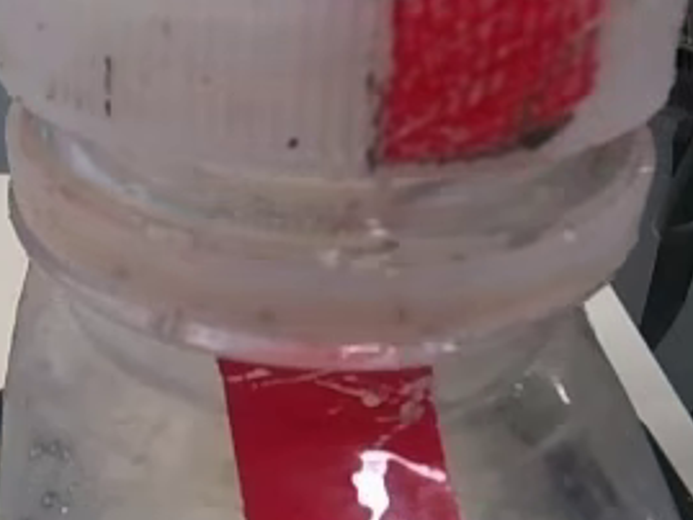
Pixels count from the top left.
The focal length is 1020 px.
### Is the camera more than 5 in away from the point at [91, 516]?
No.

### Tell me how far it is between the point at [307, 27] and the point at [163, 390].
Roughly 0.9 in.

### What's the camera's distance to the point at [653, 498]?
Roughly 2.6 in.

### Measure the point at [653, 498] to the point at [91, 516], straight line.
Roughly 1.4 in.

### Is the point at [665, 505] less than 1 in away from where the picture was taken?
No.

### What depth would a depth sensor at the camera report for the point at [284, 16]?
Roughly 2.3 in.

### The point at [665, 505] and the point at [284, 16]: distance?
Roughly 1.5 in.

